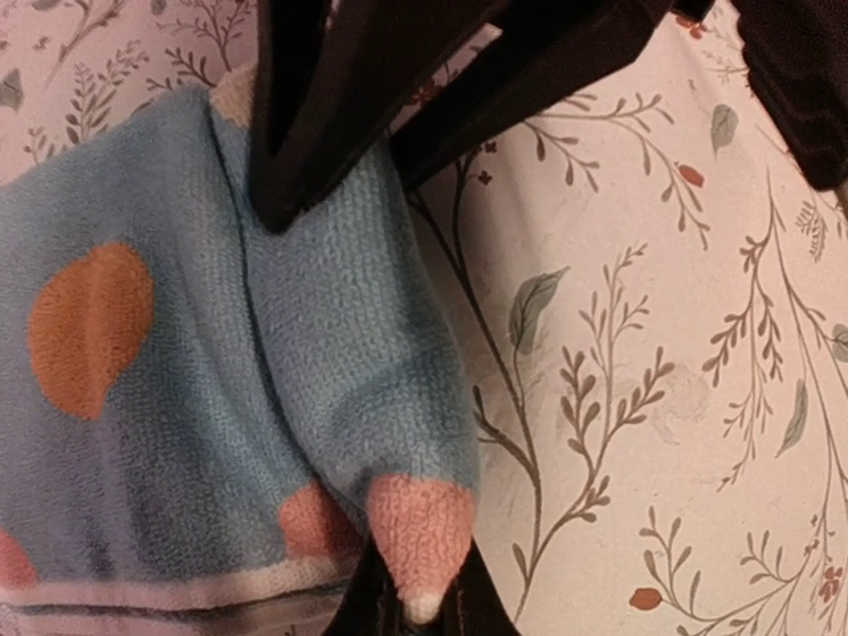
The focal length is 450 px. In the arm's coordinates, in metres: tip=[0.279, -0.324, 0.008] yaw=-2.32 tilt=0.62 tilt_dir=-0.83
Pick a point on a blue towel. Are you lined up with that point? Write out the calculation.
Blue towel: at (233, 398)
Where the gripper would land if lowered vertically: (421, 539)
Error right in the image ≈ -0.041 m
Error up in the image ≈ 0.033 m
Image right, in the arm's axes = (cos(yaw), sin(yaw)) = (cos(-2.32), sin(-2.32)) = (-0.681, -0.732)
Image up, in the arm's axes = (-sin(yaw), cos(yaw)) = (0.732, -0.681)
Move = error right · image right + error up · image up = -0.041 · (-0.681, -0.732) + 0.033 · (0.732, -0.681) = (0.052, 0.008) m
Target = tip + move = (0.279, -0.324) + (0.052, 0.008) = (0.331, -0.316) m
Distance to move = √(0.052² + 0.008²) = 0.053 m
Lined up (within 0.02 m)? 0.053 ≥ 0.02, so no
